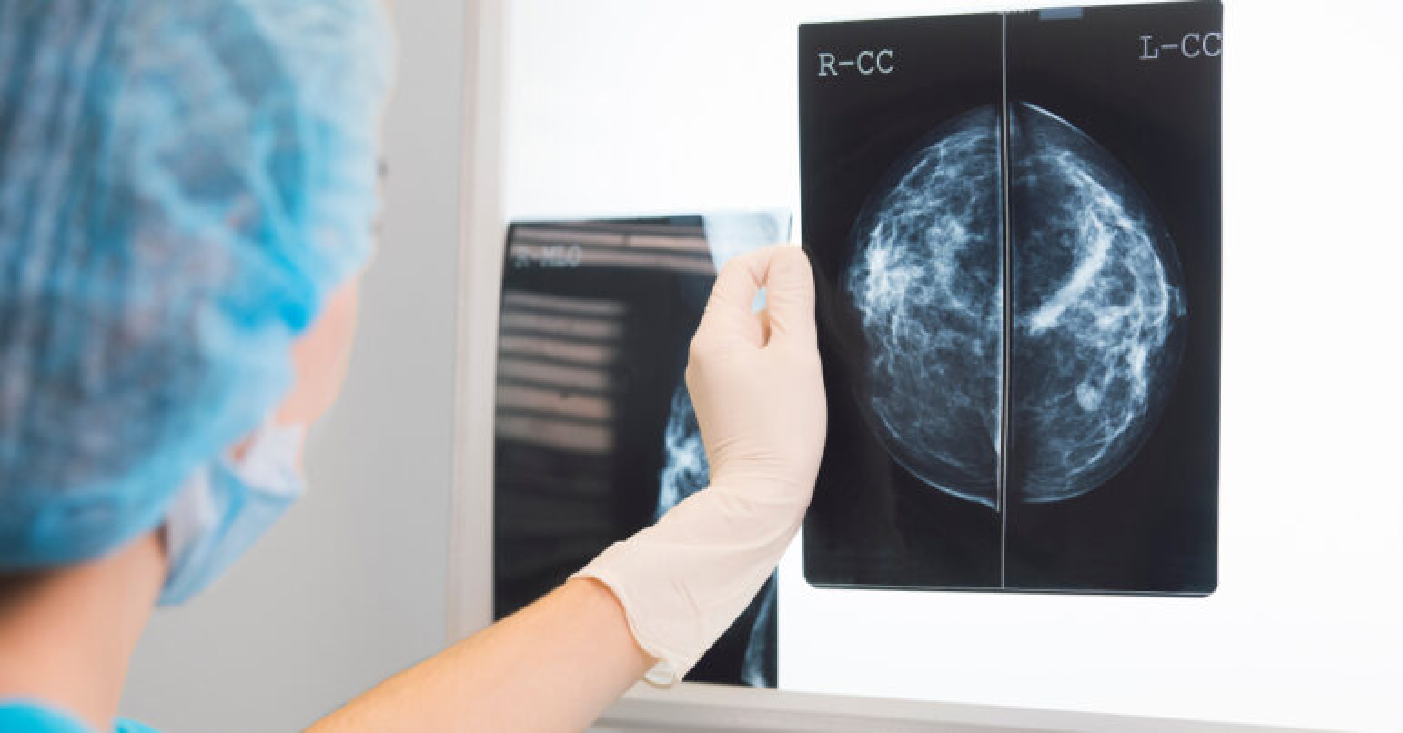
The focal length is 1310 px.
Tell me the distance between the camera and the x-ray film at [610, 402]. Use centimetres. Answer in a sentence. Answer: The x-ray film at [610, 402] is at a depth of 76.7 cm.
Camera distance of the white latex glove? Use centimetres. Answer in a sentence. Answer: The white latex glove has a depth from the camera of 69.1 cm.
